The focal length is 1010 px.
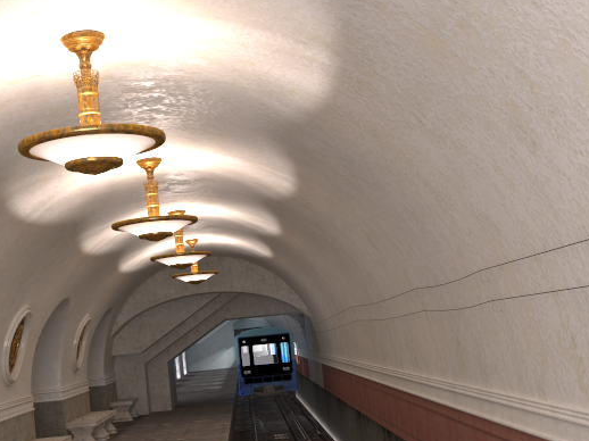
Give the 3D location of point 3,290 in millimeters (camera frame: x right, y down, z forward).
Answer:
(-3877, 926, 13160)

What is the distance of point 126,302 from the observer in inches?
1013

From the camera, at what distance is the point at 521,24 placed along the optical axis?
4.39 metres

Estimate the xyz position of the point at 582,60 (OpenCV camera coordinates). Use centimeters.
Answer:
(114, -63, 421)

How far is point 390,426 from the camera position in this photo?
47.8 feet

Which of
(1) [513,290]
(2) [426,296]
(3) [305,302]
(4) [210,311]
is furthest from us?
(4) [210,311]

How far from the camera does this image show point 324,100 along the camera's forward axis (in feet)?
24.6

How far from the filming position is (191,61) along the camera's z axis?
7607 millimetres

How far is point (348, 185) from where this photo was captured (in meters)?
9.82

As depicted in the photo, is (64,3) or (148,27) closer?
(64,3)

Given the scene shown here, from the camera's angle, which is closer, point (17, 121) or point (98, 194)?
point (17, 121)

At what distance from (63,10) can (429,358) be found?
6.08 metres

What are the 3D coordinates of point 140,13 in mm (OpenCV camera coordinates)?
(-993, -1333, 6514)

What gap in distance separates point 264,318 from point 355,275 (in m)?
48.4

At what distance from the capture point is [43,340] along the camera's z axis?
1892 centimetres

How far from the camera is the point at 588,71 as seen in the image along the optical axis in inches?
167

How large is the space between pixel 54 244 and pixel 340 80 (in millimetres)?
8244

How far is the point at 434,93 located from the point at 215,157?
19.4 ft

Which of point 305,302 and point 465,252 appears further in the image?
point 305,302

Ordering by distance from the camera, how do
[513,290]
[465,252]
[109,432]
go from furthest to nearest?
[109,432] > [465,252] > [513,290]

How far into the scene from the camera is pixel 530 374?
713cm

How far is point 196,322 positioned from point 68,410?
8140mm

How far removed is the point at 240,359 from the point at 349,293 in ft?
71.3
